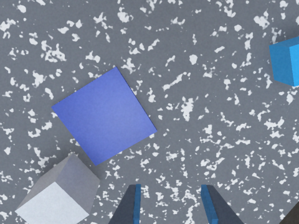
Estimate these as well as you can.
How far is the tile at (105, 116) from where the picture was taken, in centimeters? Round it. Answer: The depth is 24 cm.
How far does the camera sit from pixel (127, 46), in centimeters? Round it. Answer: I'd estimate 23 cm.
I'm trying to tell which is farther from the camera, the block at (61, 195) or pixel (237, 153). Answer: The more distant is pixel (237, 153).
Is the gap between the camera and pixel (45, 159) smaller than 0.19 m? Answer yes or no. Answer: No.
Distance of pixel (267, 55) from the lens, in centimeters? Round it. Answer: Somewhere near 23 cm.
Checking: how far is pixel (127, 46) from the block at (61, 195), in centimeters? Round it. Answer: About 15 cm, straight-line.
